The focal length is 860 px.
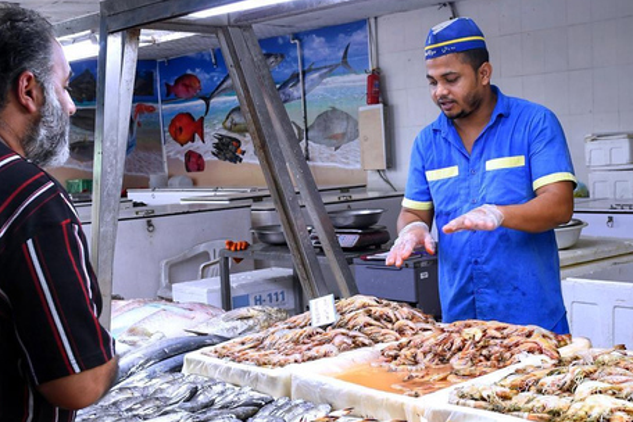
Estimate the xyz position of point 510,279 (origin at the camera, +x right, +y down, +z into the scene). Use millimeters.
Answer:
(798, 283, 3490)

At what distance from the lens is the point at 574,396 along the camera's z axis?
85.2 inches

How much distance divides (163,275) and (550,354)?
442cm

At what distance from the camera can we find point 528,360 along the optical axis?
8.57ft

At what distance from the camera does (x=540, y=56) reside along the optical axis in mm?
10130

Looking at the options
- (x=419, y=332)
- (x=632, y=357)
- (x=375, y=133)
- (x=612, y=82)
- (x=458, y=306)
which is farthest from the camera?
(x=375, y=133)

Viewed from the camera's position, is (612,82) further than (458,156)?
Yes

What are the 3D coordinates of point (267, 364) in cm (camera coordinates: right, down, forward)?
(-17, 53, 292)

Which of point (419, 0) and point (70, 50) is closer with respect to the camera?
point (70, 50)

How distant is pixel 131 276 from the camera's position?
21.1 feet

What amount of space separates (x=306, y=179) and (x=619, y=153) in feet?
17.7

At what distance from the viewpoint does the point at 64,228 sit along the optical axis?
159 cm

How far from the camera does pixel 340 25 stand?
12.6m

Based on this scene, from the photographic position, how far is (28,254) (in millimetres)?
1559

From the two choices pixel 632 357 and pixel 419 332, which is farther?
pixel 419 332

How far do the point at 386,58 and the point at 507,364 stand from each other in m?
9.65

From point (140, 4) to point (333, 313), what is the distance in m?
1.32

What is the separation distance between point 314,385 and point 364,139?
9514 mm

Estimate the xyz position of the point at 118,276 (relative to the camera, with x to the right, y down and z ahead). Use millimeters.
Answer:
(-1448, 486, 6321)

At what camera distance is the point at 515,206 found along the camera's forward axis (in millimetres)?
3220

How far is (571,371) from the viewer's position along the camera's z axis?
2.34 meters

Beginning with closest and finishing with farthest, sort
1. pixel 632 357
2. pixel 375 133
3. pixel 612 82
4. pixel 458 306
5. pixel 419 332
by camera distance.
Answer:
pixel 632 357 → pixel 419 332 → pixel 458 306 → pixel 612 82 → pixel 375 133

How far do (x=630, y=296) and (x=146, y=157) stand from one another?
43.3 feet
